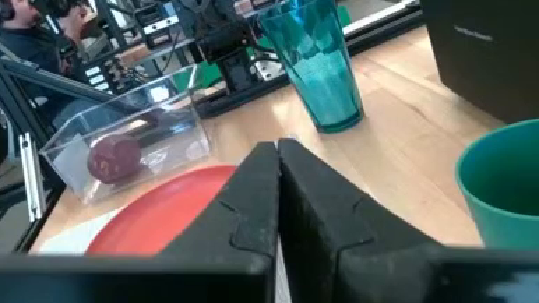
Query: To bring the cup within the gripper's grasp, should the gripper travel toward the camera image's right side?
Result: yes
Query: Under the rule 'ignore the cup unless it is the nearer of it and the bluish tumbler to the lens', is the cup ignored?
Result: no
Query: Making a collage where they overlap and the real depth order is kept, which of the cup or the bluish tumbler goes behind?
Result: the bluish tumbler
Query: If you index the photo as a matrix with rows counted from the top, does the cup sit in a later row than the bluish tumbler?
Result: yes
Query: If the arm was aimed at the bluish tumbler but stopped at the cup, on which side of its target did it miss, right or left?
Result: right
